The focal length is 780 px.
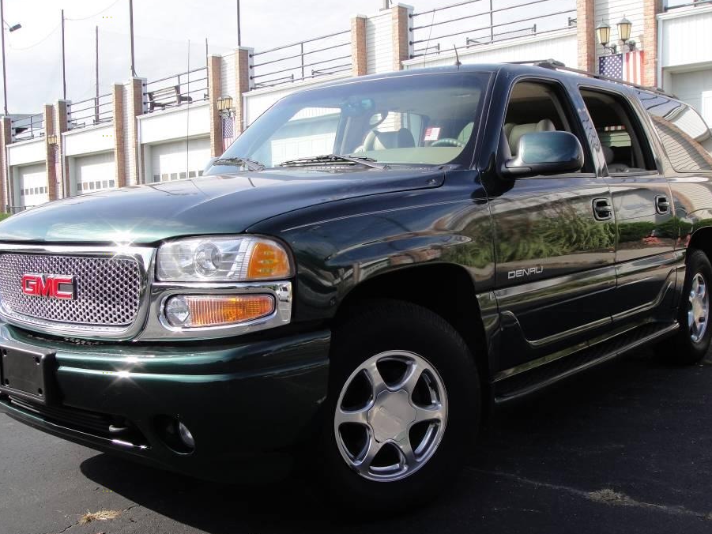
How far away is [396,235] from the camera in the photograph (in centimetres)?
289

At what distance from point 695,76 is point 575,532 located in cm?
1959

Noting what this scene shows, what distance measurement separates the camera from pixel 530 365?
3.58 metres

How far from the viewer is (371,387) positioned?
2.85 meters

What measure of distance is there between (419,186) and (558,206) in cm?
90

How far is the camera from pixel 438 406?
304 cm

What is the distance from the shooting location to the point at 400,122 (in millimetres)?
3864

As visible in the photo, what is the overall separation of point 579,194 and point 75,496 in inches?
108

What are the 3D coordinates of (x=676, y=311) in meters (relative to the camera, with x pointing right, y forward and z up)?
(2.08, 5.08, -0.29)

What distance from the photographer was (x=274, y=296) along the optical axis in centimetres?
251

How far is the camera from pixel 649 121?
5.04m

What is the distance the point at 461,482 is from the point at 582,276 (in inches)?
47.0

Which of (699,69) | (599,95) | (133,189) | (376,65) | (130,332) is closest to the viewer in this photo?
(130,332)

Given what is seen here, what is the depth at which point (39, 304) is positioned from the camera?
2.93 m

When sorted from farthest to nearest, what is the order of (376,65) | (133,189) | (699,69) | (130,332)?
1. (376,65)
2. (699,69)
3. (133,189)
4. (130,332)

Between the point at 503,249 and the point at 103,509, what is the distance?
1981mm

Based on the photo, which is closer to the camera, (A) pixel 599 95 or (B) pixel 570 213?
(B) pixel 570 213

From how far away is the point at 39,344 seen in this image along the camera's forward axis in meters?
2.83

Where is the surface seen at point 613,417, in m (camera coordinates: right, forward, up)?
(1.44, 4.37, -0.84)

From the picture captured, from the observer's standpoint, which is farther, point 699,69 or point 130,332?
point 699,69

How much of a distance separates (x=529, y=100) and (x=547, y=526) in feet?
7.18

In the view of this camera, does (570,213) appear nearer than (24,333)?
No

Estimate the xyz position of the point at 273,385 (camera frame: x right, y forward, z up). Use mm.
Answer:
(-259, 2457, -372)
